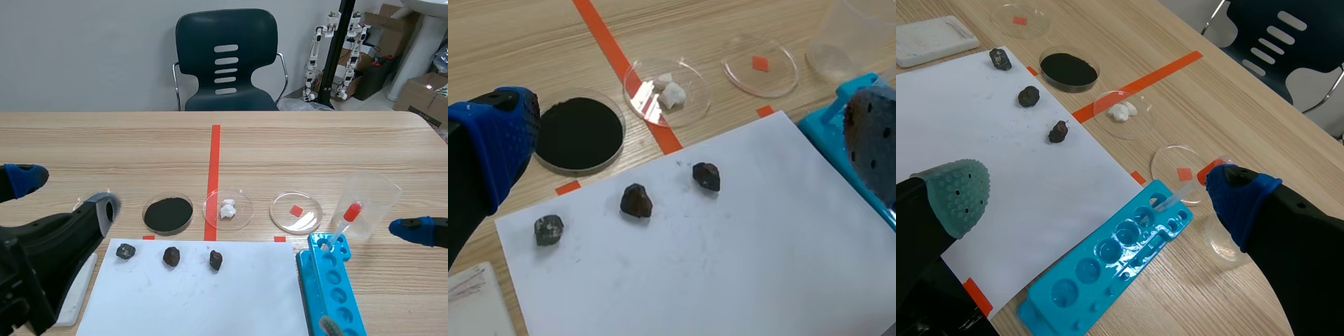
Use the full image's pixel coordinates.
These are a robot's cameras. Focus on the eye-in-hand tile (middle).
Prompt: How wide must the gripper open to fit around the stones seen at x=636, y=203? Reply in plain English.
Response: Looks like 24 millimeters.

